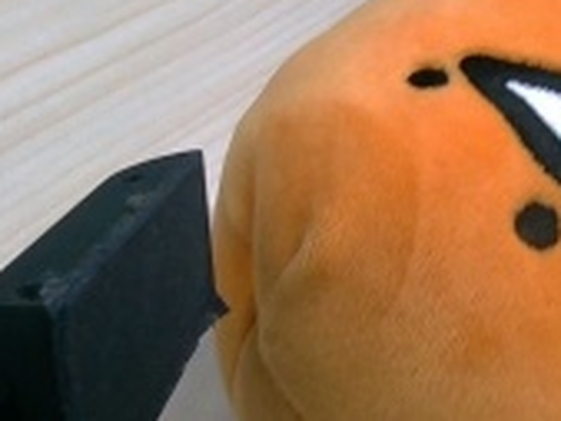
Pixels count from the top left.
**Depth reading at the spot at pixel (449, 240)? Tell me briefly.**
The spot at pixel (449, 240) sits about 8.6 centimeters away.

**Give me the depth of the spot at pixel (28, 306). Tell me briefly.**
It's about 6.7 centimeters away.

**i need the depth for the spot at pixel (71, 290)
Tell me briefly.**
It's about 6.9 centimeters away.

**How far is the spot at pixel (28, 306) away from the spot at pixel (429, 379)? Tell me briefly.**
approx 4.4 centimeters

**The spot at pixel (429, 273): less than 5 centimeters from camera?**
no

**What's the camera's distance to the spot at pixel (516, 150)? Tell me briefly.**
The spot at pixel (516, 150) sits about 8.4 centimeters away.

